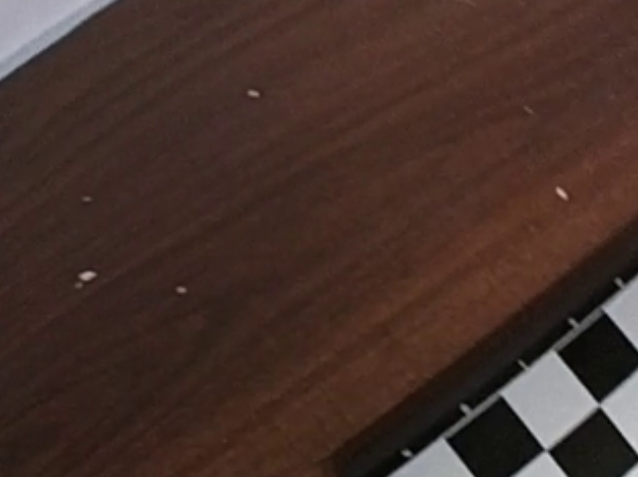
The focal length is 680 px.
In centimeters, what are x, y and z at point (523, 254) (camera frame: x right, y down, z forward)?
(10.0, 0.7, 32.6)

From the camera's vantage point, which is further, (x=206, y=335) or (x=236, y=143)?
(x=236, y=143)

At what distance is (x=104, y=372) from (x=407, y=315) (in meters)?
0.152

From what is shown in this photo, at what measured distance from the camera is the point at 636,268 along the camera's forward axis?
0.299 metres

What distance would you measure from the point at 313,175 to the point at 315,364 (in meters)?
0.101

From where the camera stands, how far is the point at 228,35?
0.409m

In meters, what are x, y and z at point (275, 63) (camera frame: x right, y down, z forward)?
(-0.025, -0.103, 0.394)

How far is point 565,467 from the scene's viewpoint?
266 millimetres

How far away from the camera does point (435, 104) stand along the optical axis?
369 mm

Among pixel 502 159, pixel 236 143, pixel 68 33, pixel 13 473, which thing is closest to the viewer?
pixel 13 473

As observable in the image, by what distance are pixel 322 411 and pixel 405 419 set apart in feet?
0.126

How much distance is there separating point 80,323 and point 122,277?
33mm

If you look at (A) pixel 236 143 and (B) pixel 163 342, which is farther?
(A) pixel 236 143

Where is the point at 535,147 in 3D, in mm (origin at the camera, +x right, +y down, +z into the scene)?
(115, -50, 352)

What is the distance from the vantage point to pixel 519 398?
28.1cm

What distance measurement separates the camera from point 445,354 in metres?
0.310

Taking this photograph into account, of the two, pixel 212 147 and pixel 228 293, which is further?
pixel 212 147

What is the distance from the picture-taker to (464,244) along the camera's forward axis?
332 millimetres

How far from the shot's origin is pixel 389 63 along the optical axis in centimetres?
38.5

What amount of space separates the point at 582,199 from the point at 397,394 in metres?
0.139

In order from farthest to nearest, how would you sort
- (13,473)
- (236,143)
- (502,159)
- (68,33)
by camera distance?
1. (68,33)
2. (236,143)
3. (502,159)
4. (13,473)

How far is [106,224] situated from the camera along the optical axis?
0.361 m

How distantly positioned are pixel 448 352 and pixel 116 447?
16.4 centimetres
